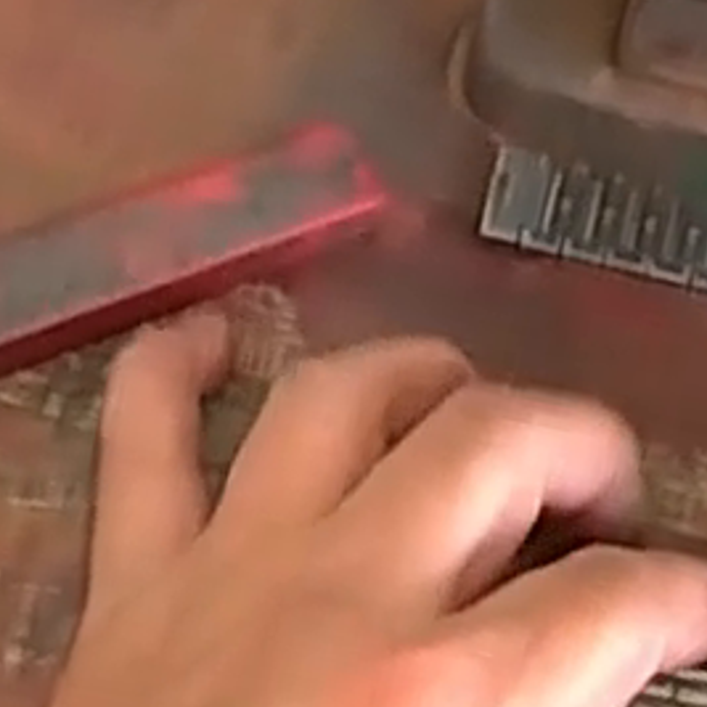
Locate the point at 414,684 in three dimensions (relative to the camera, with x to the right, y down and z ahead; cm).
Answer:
(0.7, 4.1, 21.8)

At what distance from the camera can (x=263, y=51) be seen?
32.2 centimetres

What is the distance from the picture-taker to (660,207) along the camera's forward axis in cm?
31.0

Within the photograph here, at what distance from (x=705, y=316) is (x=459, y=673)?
0.109 metres

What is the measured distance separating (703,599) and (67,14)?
157 mm

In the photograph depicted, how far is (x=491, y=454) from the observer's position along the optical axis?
24.9 centimetres

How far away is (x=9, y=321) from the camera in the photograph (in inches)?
11.28

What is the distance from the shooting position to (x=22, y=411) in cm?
29.4

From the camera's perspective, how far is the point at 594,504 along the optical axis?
0.884ft

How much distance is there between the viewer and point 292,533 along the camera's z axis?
248 mm

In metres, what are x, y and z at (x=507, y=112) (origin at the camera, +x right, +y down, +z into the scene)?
(0.020, -0.031, 0.237)

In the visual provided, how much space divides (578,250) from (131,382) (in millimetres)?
82

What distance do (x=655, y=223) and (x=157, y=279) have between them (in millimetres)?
86

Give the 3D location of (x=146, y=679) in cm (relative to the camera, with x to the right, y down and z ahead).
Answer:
(-2.8, 4.4, 24.0)

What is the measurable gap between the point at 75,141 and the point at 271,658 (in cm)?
12.1

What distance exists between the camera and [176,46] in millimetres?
323

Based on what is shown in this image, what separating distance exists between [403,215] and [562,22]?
8.2 centimetres

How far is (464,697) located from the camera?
0.716ft
